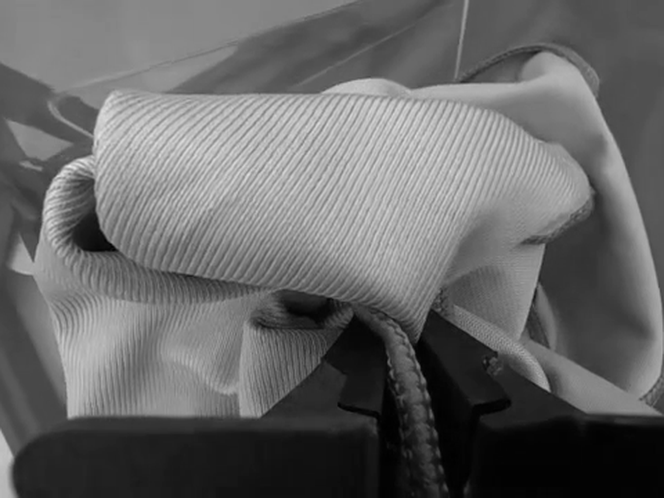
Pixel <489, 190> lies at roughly 9.4 centimetres from the camera.
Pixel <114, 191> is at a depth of 8.1 centimetres.
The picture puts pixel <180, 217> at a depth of 8.3 centimetres.
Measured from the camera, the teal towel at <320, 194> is 8.5 centimetres away.
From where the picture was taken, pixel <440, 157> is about 9.2 centimetres away.
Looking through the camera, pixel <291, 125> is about 8.6 centimetres away.
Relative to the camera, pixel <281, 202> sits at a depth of 8.3 centimetres.
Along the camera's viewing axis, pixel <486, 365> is 7.1 centimetres out.
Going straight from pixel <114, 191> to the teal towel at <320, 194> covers 3.7 centimetres.
